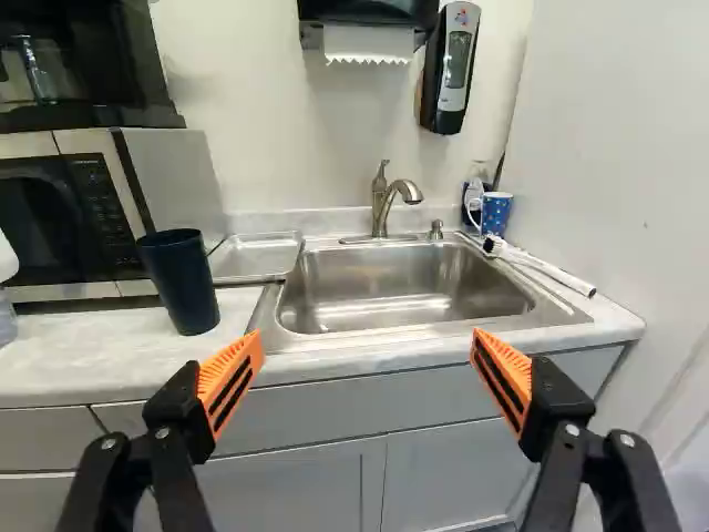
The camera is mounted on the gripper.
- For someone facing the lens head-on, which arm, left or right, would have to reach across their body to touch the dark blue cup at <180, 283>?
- left
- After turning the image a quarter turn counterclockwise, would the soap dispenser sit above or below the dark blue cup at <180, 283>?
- above
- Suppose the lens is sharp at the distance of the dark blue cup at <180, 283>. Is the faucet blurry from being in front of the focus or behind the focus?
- behind the focus
